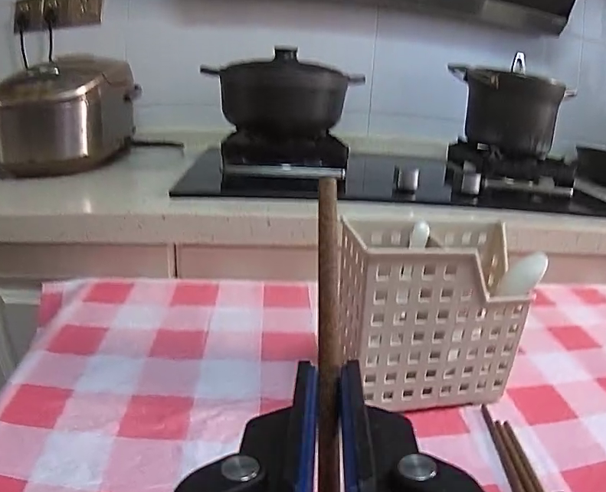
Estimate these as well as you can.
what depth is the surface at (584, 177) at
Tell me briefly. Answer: That's 108.5 centimetres.
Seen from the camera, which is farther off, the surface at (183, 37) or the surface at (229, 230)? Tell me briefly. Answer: The surface at (183, 37) is farther.
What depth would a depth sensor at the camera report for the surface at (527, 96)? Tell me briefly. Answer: I'd say 77.5 centimetres.
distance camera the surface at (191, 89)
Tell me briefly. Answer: It's about 107.9 centimetres away.
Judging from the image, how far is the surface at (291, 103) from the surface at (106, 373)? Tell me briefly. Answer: Approximately 52.1 centimetres.
